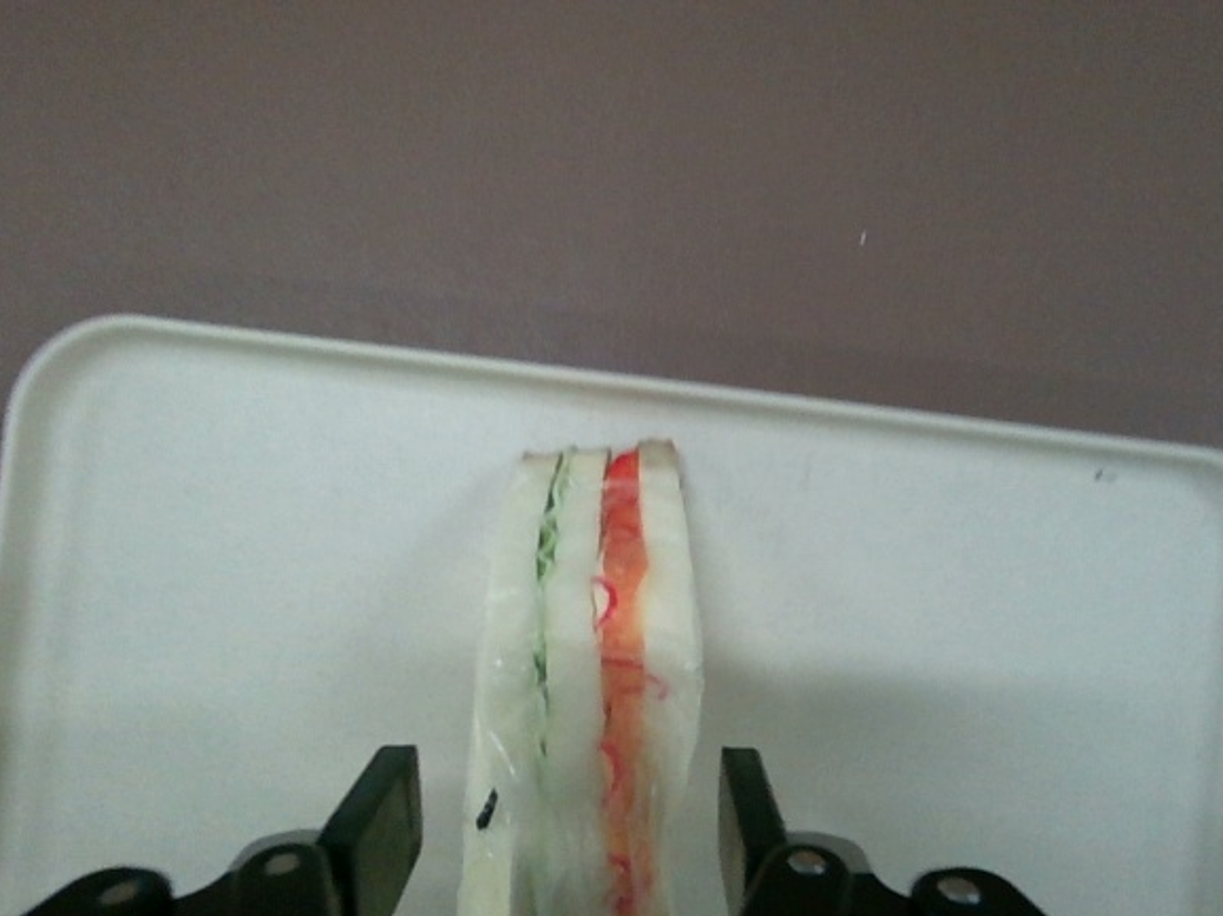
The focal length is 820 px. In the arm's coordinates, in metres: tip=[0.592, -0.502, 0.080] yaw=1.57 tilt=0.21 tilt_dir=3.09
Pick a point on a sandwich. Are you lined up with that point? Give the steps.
Sandwich: pixel (587, 722)
Spot straight below the gripper: (581, 745)
Offset right in the image ~ 0.001 m
Offset up in the image ~ 0.005 m
Image right, in the arm's axes = (cos(yaw), sin(yaw)) = (cos(1.57), sin(1.57)) = (0.001, 1.000)
Image up, in the arm's axes = (-sin(yaw), cos(yaw)) = (-1.000, 0.001)
Move = offset right * image right + offset up * image up = 0.001 * (0.001, 1.000) + 0.005 * (-1.000, 0.001) = (-0.005, 0.001) m
Target = tip + move = (0.592, -0.502) + (-0.005, 0.001) = (0.587, -0.501) m
Length of the move = sqrt((-0.005)**2 + 0.001**2) = 0.005 m
Lined up (within 0.02 m)? 0.005 < 0.02, so yes
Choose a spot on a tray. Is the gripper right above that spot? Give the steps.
Tray: pixel (227, 551)
Spot straight below the gripper: (581, 745)
Offset right in the image ~ -0.108 m
Offset up in the image ~ 0.047 m
Image right, in the arm's axes = (cos(yaw), sin(yaw)) = (cos(1.57), sin(1.57)) = (0.001, 1.000)
Image up, in the arm's axes = (-sin(yaw), cos(yaw)) = (-1.000, 0.001)
Move = offset right * image right + offset up * image up = -0.108 * (0.001, 1.000) + 0.047 * (-1.000, 0.001) = (-0.047, -0.108) m
Target = tip + move = (0.592, -0.502) + (-0.047, -0.108) = (0.545, -0.610) m
Length of the move = sqrt((-0.047)**2 + (-0.108)**2) = 0.118 m
Lined up (within 0.02 m)? 0.118 >= 0.02, so no
